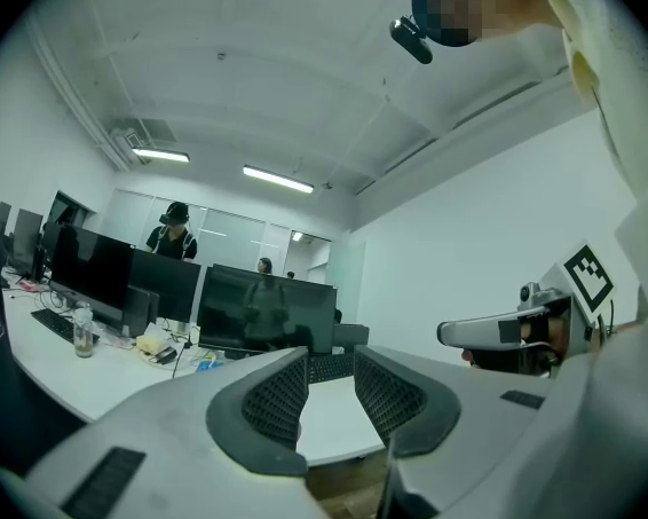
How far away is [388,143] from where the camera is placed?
8.012 ft

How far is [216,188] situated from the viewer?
2894mm

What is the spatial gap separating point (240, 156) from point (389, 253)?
11.220 feet

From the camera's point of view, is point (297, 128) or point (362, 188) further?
point (362, 188)

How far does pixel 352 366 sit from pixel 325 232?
3.03 metres

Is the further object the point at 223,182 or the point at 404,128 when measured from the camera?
the point at 223,182

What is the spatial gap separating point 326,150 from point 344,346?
2958 mm

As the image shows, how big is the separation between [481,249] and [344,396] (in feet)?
5.01

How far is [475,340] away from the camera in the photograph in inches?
4.51

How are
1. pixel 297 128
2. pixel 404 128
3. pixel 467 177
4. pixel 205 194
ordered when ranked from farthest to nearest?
pixel 205 194
pixel 297 128
pixel 404 128
pixel 467 177

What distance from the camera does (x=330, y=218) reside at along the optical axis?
3.69m

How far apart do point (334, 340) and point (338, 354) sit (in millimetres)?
115

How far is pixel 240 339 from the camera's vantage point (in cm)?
65.9

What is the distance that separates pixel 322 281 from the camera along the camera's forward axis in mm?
3772

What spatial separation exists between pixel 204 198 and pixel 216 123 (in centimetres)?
136.6

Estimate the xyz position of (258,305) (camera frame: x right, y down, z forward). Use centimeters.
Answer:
(-29.3, 20.3, 72.6)

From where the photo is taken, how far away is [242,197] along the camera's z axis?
3.06 metres

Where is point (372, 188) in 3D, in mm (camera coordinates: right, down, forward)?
(1002, -1475, 3358)

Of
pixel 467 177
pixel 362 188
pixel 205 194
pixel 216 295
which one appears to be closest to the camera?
pixel 216 295

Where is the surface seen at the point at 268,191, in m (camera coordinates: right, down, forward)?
(-1.116, -1.362, 3.264)

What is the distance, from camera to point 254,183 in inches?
124.74

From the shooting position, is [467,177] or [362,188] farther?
[362,188]

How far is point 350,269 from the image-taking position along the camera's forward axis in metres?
2.92
